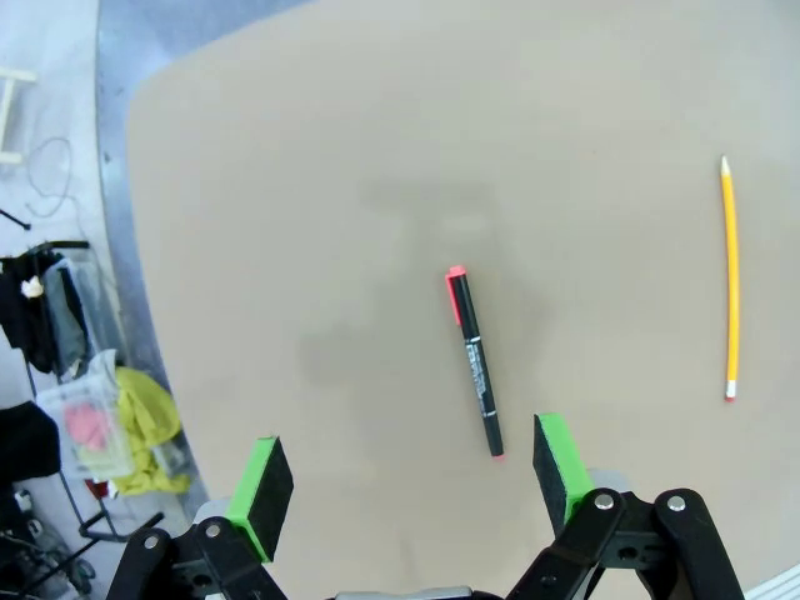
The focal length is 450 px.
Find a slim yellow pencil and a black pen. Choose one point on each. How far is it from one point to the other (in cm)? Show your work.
Slim yellow pencil: at (731, 281), depth ≈ 27.1 cm
Black pen: at (474, 363), depth ≈ 29.6 cm
Gap across the image ≈ 20.1 cm
Depth gap = 29.6 − 27.1 = 2.5 cm
Distance = √(gap across the image² + depth gap²) = √(20.1² + 2.5²) = 20.3 cm
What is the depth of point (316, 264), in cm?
31.2
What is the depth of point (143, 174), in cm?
32.3
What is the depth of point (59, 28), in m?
1.328
